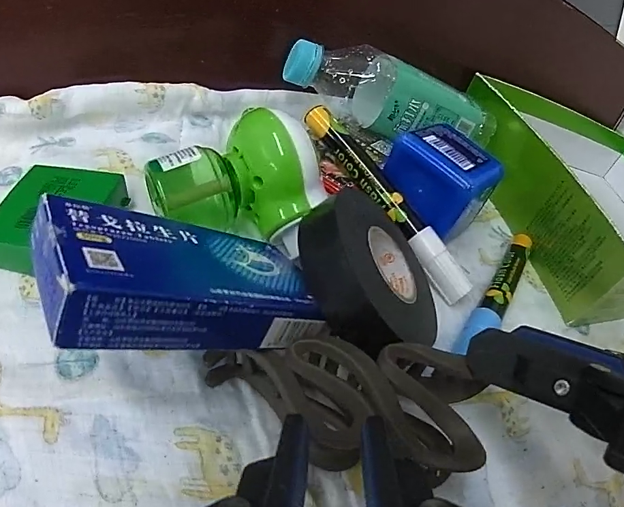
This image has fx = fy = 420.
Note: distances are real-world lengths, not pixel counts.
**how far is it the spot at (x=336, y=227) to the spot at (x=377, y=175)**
8 centimetres.

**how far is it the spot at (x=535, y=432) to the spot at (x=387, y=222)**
12 centimetres.

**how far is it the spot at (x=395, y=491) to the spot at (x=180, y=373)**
10 centimetres.

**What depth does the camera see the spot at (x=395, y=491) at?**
7 centimetres.

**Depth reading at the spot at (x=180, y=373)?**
15 centimetres.

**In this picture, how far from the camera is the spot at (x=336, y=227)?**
15 centimetres.

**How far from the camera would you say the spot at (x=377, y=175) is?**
22 centimetres.

